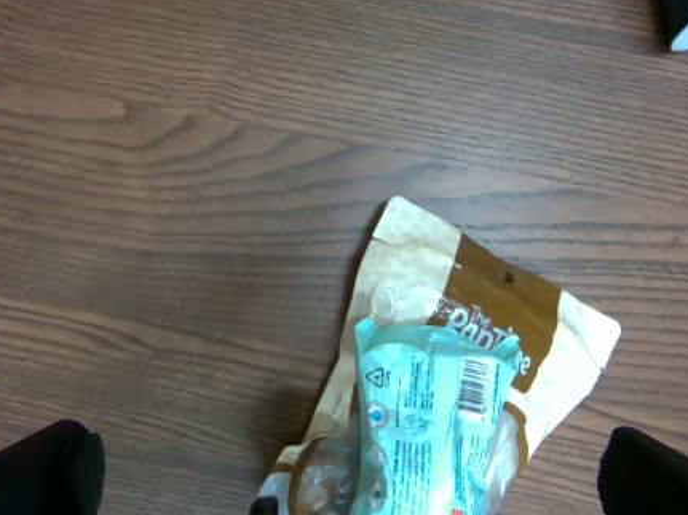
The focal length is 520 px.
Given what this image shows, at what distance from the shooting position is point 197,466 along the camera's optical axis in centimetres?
29.5

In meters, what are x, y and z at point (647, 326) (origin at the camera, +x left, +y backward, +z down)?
(-0.175, -0.297, 0.040)

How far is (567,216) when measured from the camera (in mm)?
298

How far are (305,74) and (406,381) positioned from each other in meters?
0.18

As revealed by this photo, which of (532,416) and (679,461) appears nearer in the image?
(679,461)

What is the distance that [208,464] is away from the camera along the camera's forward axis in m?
0.29

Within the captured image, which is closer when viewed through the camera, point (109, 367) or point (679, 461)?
point (679, 461)

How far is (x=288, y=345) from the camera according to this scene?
296 mm

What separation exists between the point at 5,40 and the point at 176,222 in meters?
0.14

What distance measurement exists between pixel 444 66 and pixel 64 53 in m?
0.22

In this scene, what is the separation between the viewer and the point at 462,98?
0.981 feet

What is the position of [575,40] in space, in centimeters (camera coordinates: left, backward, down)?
(-13.3, -30.0, -12.5)

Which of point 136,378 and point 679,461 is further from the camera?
point 136,378

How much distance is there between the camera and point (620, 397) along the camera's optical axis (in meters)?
0.30

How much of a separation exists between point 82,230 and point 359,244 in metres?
0.16

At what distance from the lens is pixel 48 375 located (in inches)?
11.65

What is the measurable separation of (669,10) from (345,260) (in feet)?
0.76

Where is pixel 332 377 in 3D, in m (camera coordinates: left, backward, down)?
(0.006, -0.292, 0.068)

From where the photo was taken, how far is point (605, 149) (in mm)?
299

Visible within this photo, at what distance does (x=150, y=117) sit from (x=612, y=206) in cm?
27.0

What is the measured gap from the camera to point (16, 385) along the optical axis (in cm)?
29.6
